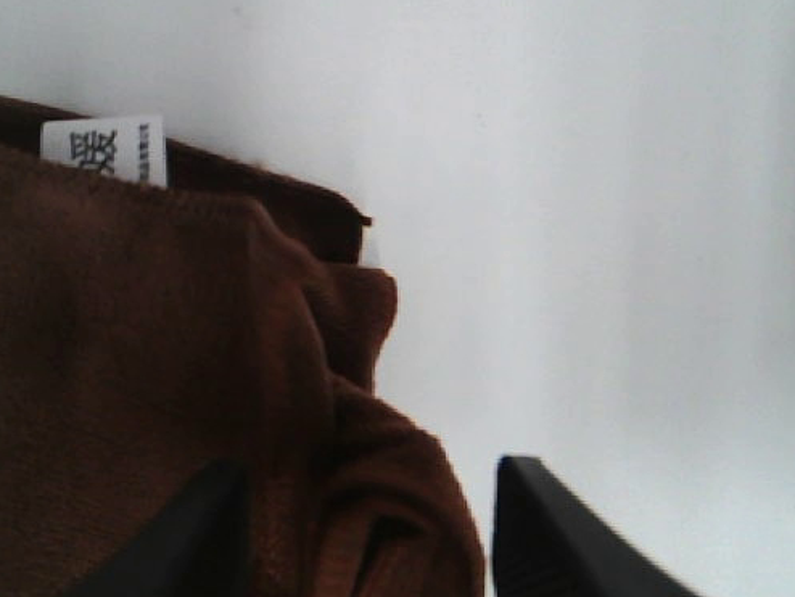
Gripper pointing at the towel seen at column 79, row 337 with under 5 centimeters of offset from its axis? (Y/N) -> N
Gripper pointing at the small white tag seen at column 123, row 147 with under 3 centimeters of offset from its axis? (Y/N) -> N
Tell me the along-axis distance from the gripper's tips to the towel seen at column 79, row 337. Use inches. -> about 2.2 inches
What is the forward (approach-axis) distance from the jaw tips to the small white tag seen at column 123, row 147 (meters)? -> about 0.090 meters
